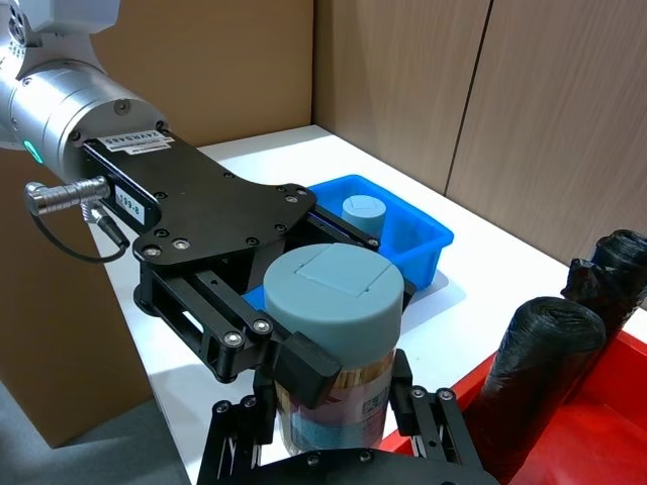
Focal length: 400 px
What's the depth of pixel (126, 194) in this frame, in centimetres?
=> About 16.3 centimetres from the camera.
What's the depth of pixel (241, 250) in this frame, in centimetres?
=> About 14.4 centimetres from the camera.
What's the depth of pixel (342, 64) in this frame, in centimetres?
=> About 77.0 centimetres from the camera.
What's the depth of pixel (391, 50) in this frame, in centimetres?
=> About 66.0 centimetres from the camera.
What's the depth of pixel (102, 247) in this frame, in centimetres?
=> About 50.6 centimetres from the camera.
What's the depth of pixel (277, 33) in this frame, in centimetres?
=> About 75.6 centimetres from the camera.
